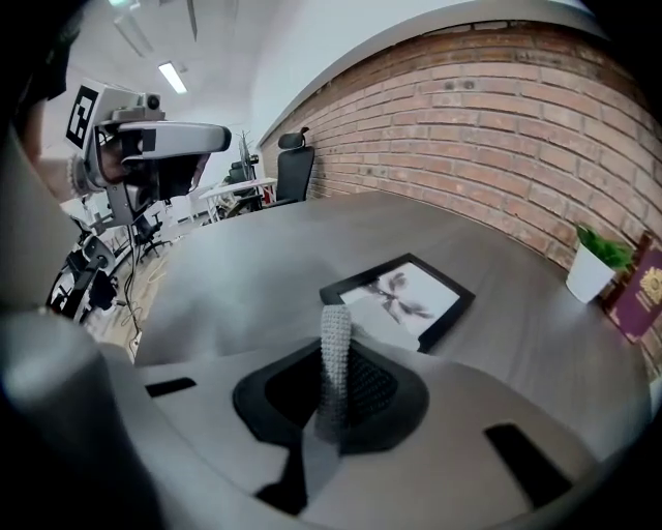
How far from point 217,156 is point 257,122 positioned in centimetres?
143.3

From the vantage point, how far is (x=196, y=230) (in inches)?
15.76

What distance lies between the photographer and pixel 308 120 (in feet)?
3.531

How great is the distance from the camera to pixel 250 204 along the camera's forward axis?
139.5 centimetres

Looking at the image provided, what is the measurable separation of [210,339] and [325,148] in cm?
127.7

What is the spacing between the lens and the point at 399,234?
1.039 feet

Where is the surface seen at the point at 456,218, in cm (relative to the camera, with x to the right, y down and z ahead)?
(38.1, -12.9, 41.3)

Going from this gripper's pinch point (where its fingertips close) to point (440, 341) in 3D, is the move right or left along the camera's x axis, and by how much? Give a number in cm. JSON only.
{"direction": "right", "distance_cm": 10.8}

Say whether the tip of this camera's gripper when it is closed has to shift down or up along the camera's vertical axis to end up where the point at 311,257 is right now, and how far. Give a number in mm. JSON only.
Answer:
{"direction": "up", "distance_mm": 57}

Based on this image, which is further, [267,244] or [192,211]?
[192,211]

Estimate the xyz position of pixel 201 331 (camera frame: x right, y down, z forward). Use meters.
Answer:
(-0.150, 0.080, 0.133)

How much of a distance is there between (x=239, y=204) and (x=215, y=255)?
1.364 m

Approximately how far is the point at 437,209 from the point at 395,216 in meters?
0.216

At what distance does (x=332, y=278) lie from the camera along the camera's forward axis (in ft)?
0.681

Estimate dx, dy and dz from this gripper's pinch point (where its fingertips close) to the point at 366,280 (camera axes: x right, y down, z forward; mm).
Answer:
(45, -28, 81)

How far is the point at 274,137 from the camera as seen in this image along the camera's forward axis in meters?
2.034

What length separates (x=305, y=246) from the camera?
278mm

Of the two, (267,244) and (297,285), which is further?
(267,244)

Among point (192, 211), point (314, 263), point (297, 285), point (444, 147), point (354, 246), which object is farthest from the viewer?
point (192, 211)

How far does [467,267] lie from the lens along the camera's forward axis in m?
0.217

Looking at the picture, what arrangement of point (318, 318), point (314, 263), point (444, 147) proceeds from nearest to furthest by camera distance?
point (318, 318) → point (314, 263) → point (444, 147)

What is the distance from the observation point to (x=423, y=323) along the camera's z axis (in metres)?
0.136

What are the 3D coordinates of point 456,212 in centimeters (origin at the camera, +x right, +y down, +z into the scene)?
(42.5, -16.6, 45.7)

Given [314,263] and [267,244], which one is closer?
[314,263]

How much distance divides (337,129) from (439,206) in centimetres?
80.7

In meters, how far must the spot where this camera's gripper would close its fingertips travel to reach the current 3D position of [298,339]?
0.048

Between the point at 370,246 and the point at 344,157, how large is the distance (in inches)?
33.99
